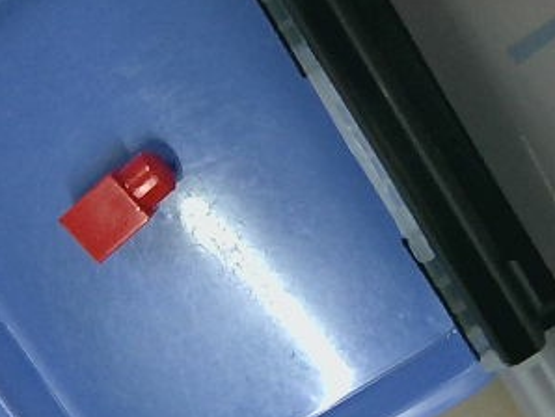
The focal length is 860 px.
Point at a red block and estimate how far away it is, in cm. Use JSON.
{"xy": [107, 216], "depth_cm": 43.5}
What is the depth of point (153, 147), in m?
0.460
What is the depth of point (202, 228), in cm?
46.7
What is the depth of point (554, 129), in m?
0.463
